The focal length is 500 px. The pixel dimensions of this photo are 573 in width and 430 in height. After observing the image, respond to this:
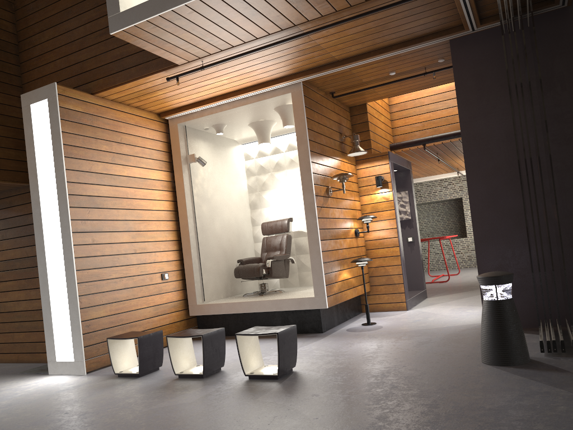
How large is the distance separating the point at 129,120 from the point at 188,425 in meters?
4.21

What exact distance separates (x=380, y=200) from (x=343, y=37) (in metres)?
2.86

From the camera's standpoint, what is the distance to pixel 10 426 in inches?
142

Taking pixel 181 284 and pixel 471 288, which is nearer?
pixel 181 284

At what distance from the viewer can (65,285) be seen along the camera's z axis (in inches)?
206

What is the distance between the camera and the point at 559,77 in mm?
4794

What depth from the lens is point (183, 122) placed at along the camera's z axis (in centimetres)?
666

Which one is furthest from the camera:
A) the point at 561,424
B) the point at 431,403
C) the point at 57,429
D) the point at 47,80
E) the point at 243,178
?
the point at 243,178

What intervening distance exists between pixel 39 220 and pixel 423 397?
4.36m

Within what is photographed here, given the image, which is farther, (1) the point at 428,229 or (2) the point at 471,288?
(1) the point at 428,229

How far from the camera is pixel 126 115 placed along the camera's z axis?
6.11 meters

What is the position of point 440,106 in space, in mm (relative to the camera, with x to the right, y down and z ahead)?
(2540, -2192, 8166)

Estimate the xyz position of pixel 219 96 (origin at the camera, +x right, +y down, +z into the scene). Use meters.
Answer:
(-0.84, -1.79, 6.19)

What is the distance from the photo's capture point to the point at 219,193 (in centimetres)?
740

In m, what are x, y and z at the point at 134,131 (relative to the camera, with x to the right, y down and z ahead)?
(-1.91, -1.35, 6.19)

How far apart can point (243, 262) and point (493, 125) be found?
12.6 feet

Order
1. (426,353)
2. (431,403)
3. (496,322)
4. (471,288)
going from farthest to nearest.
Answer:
(471,288) > (426,353) > (496,322) > (431,403)

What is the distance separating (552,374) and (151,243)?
4620 mm

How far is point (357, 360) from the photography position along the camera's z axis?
4.41 m

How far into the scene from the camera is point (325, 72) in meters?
5.60

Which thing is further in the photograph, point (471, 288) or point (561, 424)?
point (471, 288)

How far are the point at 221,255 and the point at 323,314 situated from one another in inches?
76.8

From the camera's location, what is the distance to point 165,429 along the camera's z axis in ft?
10.3
